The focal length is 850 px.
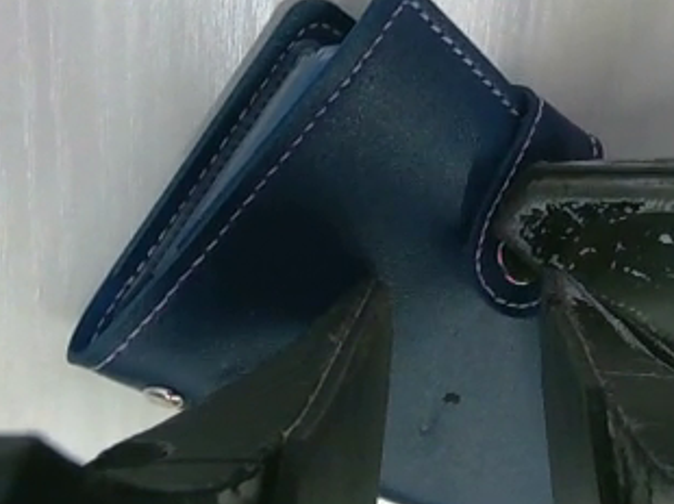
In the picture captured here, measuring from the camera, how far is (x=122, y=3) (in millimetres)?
130

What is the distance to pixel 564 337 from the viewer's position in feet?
0.359

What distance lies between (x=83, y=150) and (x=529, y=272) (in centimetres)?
8.2

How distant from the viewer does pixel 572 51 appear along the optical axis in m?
0.164

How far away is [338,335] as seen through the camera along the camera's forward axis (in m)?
0.113

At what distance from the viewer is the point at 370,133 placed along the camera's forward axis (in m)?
0.140

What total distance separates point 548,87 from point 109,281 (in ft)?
0.293

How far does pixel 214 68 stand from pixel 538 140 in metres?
0.059

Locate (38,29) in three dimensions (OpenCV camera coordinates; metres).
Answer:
(-0.043, -0.032, 0.127)

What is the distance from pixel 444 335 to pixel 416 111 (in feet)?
0.146

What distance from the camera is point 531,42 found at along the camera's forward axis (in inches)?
6.27

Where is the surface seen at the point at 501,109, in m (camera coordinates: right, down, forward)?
(0.029, -0.025, 0.147)

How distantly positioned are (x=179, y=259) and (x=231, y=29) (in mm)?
37

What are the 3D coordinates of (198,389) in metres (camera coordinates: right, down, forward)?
(-0.022, 0.022, 0.147)

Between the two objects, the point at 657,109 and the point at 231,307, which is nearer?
the point at 231,307

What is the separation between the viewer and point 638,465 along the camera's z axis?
2.60 inches

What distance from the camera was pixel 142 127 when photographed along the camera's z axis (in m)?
0.138

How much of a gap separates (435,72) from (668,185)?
4.3cm

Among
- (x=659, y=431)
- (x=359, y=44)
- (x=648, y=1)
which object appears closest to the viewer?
(x=659, y=431)

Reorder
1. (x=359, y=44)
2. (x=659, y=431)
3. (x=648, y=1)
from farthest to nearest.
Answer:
(x=648, y=1), (x=359, y=44), (x=659, y=431)

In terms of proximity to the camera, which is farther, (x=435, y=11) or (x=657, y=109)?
(x=657, y=109)

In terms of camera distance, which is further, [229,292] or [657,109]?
[657,109]

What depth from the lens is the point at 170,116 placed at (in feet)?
0.457
